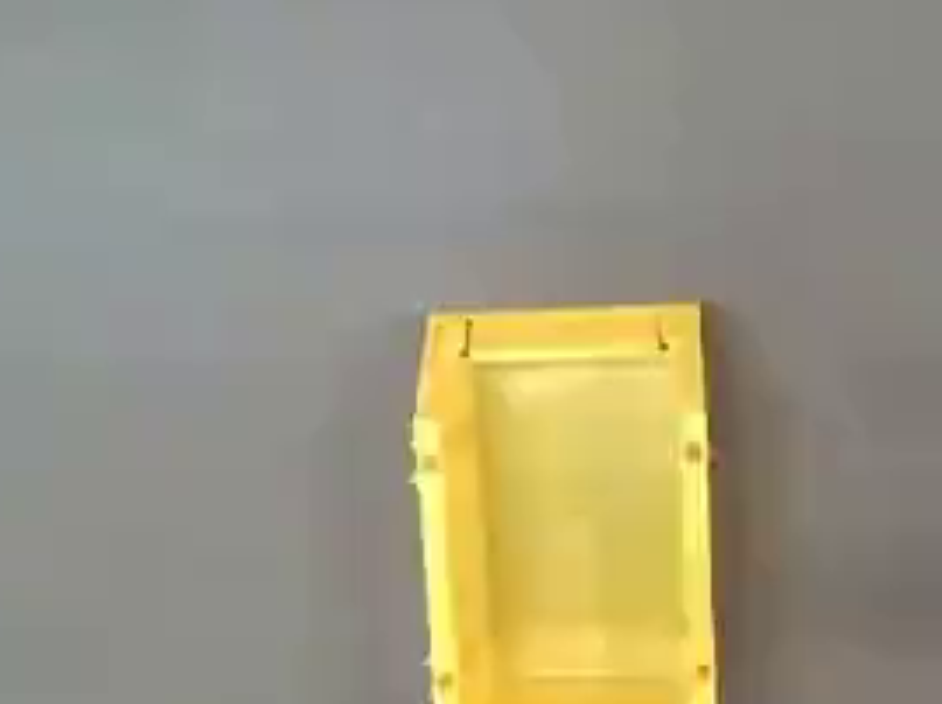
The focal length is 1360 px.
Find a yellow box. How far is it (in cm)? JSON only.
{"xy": [562, 534], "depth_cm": 60.7}
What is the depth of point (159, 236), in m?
0.58
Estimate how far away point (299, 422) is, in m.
0.60
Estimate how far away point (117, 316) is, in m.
0.59
